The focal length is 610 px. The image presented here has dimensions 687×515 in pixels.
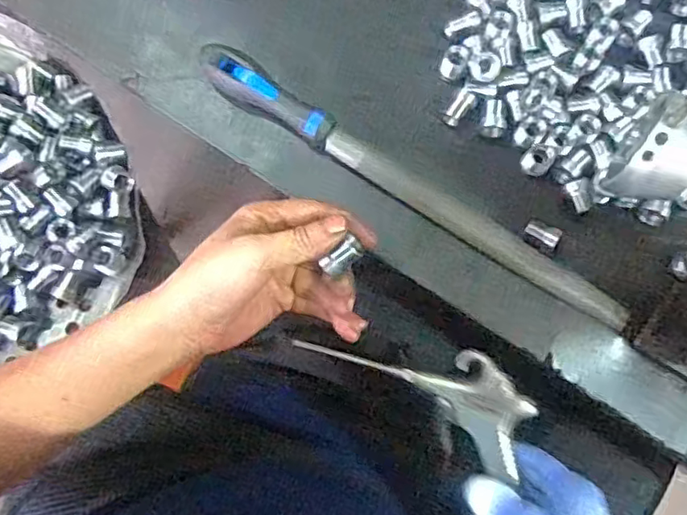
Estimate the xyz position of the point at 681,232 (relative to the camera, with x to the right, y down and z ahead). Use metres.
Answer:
(0.240, -0.017, 0.432)

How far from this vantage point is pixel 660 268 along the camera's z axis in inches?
17.03

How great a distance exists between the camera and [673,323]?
0.426 meters

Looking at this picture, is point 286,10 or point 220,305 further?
point 286,10

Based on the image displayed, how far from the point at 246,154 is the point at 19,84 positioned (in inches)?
7.97

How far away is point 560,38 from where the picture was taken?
0.465 metres

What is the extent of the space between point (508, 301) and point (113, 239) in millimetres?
311

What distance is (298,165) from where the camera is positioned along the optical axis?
18.51 inches

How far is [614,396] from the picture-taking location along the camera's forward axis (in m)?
0.431

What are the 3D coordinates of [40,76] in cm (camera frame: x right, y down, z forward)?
(-25.0, -14.9, 50.2)

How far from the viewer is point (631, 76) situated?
18.01 inches

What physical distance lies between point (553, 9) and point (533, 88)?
7.2cm

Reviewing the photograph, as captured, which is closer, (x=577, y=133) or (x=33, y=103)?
(x=577, y=133)

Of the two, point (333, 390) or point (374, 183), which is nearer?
point (374, 183)

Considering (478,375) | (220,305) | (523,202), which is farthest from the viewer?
(523,202)

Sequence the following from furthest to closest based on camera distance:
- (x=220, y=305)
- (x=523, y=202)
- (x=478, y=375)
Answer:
(x=523, y=202), (x=478, y=375), (x=220, y=305)

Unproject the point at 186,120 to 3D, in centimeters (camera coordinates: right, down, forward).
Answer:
(-12.2, -10.7, 47.4)

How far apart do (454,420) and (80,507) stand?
10.05 inches

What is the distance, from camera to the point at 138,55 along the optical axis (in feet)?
1.611

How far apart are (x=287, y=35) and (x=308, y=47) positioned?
0.78 inches

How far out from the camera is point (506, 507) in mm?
362

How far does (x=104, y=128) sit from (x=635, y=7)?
435 mm

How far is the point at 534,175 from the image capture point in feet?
1.482
